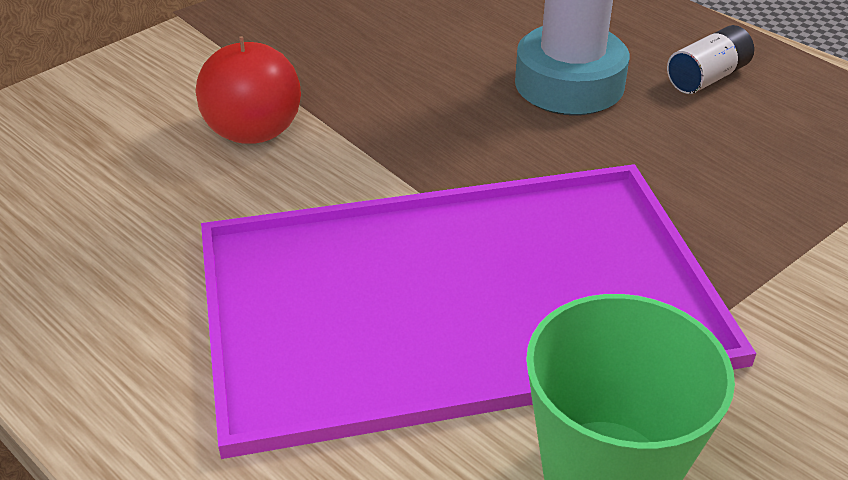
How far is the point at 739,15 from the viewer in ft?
9.11

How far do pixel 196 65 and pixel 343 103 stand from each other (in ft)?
0.42

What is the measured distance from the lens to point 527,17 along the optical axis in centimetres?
81.7

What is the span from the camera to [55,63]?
92.0cm

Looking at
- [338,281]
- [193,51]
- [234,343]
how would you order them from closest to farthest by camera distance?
[234,343], [338,281], [193,51]

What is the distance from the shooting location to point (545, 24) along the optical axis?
0.69m

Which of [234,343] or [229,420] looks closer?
[229,420]

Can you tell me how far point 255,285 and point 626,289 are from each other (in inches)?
8.42

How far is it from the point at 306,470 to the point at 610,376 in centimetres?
15.4

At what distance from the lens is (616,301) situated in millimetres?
455

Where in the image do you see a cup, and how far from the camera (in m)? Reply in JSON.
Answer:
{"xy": [625, 389], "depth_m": 0.479}

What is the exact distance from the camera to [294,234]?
602mm

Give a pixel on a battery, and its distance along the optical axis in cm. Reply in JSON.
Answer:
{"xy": [710, 59], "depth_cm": 71.1}

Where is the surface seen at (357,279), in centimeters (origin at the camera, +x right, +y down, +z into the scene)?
(-3.9, 2.3, 57.1)

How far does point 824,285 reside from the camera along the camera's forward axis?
573 millimetres

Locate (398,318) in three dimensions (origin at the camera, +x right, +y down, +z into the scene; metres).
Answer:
(-0.014, 0.044, 0.548)

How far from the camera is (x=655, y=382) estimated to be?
46.9 centimetres

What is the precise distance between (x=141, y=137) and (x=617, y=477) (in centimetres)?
42.7

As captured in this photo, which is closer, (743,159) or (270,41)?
(743,159)
